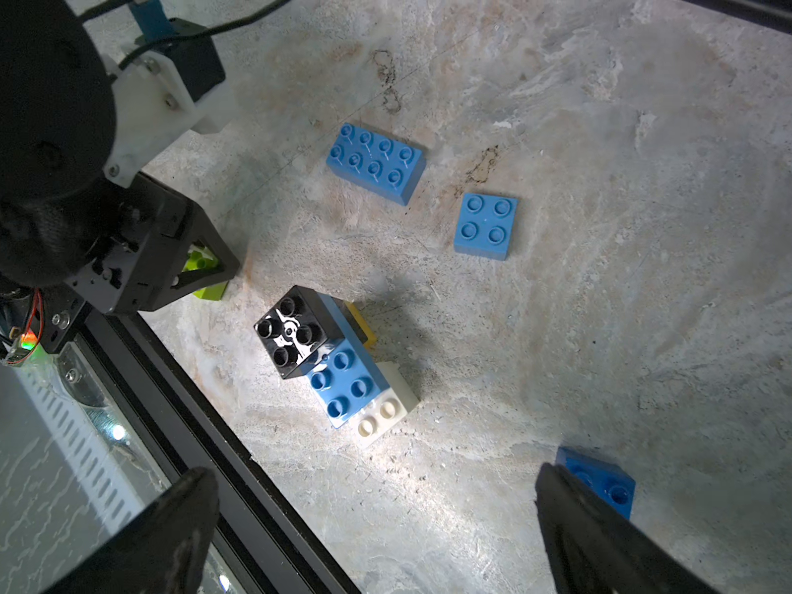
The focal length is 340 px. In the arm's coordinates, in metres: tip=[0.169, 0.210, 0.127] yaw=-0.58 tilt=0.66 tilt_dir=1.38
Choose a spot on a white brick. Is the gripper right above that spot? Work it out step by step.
White brick: at (388, 411)
Where the gripper would land: (427, 405)
Offset right in the image ≈ -0.019 m
Offset up in the image ≈ 0.000 m
Image right, in the arm's axes = (cos(yaw), sin(yaw)) = (cos(-0.58), sin(-0.58)) = (0.836, -0.548)
Image up, in the arm's axes = (-sin(yaw), cos(yaw)) = (0.548, 0.836)
Move = offset right × image right + offset up × image up = -0.019 × (0.836, -0.548) + 0.000 × (0.548, 0.836) = (-0.016, 0.010) m
Goal = tip + move = (0.169, 0.210) + (-0.016, 0.010) = (0.153, 0.220) m
Distance to move = √((-0.016)² + 0.010²) = 0.019 m
Lined up (within 0.02 m)? 0.019 < 0.02, so yes
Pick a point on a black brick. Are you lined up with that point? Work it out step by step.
Black brick: at (290, 331)
Where the gripper would land: (427, 405)
Offset right in the image ≈ -0.059 m
Offset up in the image ≈ 0.043 m
Image right, in the arm's axes = (cos(yaw), sin(yaw)) = (cos(-0.58), sin(-0.58)) = (0.836, -0.548)
Image up, in the arm's axes = (-sin(yaw), cos(yaw)) = (0.548, 0.836)
Move = offset right × image right + offset up × image up = -0.059 × (0.836, -0.548) + 0.043 × (0.548, 0.836) = (-0.026, 0.068) m
Goal = tip + move = (0.169, 0.210) + (-0.026, 0.068) = (0.143, 0.278) m
Distance to move = √((-0.026)² + 0.068²) = 0.073 m
Lined up (within 0.02 m)? 0.073 ≥ 0.02, so no
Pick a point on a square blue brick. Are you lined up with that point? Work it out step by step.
Square blue brick: at (484, 225)
Where the gripper would land: (427, 405)
Offset right in the image ≈ 0.038 m
Offset up in the image ≈ 0.103 m
Image right, in the arm's axes = (cos(yaw), sin(yaw)) = (cos(-0.58), sin(-0.58)) = (0.836, -0.548)
Image up, in the arm's axes = (-sin(yaw), cos(yaw)) = (0.548, 0.836)
Move = offset right × image right + offset up × image up = 0.038 × (0.836, -0.548) + 0.103 × (0.548, 0.836) = (0.088, 0.065) m
Goal = tip + move = (0.169, 0.210) + (0.088, 0.065) = (0.257, 0.275) m
Distance to move = √(0.088² + 0.065²) = 0.109 m
Lined up (within 0.02 m)? 0.109 ≥ 0.02, so no
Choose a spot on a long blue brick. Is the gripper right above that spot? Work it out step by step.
Long blue brick: at (345, 383)
Where the gripper would land: (427, 405)
Offset right in the image ≈ -0.035 m
Offset up in the image ≈ 0.018 m
Image right, in the arm's axes = (cos(yaw), sin(yaw)) = (cos(-0.58), sin(-0.58)) = (0.836, -0.548)
Image up, in the arm's axes = (-sin(yaw), cos(yaw)) = (0.548, 0.836)
Move = offset right × image right + offset up × image up = -0.035 × (0.836, -0.548) + 0.018 × (0.548, 0.836) = (-0.019, 0.034) m
Goal = tip + move = (0.169, 0.210) + (-0.019, 0.034) = (0.150, 0.244) m
Distance to move = √((-0.019)² + 0.034²) = 0.039 m
Lined up (within 0.02 m)? 0.039 ≥ 0.02, so no
